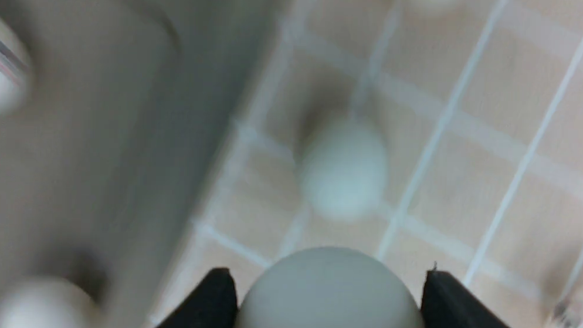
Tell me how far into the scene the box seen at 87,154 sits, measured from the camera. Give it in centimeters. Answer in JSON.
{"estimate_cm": 24.4}

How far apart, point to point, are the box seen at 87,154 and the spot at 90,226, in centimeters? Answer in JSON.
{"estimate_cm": 3.3}

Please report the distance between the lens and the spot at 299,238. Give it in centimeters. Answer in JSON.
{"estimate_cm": 23.5}

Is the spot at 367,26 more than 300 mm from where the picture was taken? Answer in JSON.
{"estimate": false}

